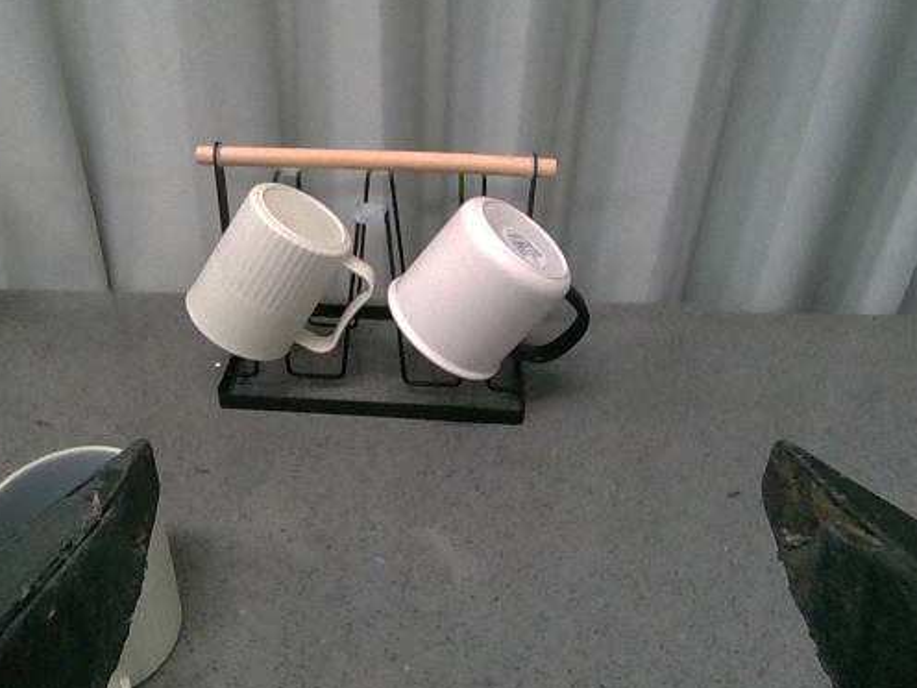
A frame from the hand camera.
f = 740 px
<question>gripper to the cup located at (x=270, y=267): go left or go right?</question>
<answer>From the hand's current position, the cup located at (x=270, y=267) is to the left.</answer>
<question>Along the gripper's axis, how far is the cup located at (x=270, y=267) ahead of the jaws? No need to be exact.</question>
<answer>The approach-axis offset between the TCP and the cup located at (x=270, y=267) is 0.33 meters.</answer>
